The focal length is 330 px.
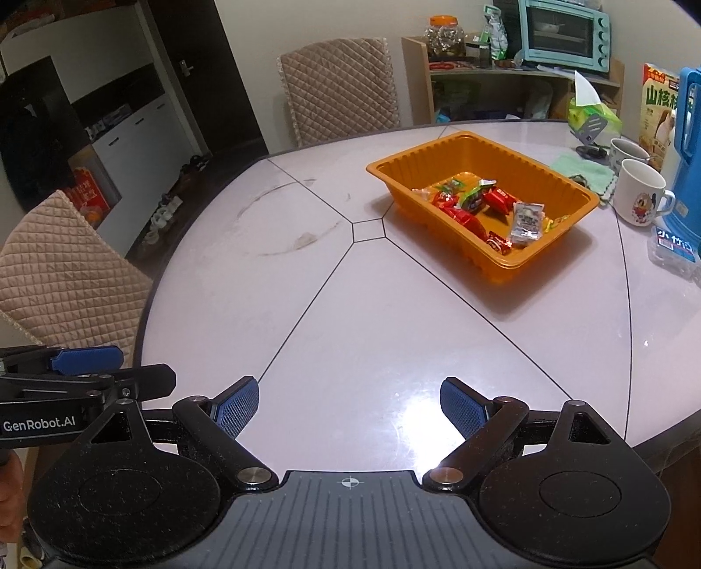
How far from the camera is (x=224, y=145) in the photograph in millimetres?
2876

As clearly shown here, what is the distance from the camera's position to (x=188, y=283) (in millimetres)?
483

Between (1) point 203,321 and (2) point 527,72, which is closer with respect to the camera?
(1) point 203,321

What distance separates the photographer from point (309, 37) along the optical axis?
1072mm

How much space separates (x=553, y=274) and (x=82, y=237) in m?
1.166

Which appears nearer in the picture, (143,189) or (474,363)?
(474,363)

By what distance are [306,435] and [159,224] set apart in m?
2.393

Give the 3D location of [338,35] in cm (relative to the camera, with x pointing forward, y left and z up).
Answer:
(107.0, 5.3, 116.2)

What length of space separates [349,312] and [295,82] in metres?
1.125

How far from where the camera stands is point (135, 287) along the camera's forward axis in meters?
0.932

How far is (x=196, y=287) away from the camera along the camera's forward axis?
1.540 feet

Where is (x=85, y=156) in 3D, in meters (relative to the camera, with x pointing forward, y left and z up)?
(1.536, 1.824, 1.012)

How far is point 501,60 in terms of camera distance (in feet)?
2.966

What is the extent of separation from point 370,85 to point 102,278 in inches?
46.56

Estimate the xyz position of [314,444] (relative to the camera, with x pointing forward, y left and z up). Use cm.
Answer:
(28.9, 3.4, -13.3)

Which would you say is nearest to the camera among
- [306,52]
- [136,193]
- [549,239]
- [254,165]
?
[549,239]

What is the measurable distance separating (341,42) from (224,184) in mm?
806

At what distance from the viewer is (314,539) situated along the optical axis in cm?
4.1

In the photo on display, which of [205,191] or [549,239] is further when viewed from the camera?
[205,191]

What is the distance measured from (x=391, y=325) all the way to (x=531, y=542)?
32.2cm

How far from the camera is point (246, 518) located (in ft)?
0.146

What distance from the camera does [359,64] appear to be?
3.313 feet

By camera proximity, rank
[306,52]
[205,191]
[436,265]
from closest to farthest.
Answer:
[436,265] → [306,52] → [205,191]
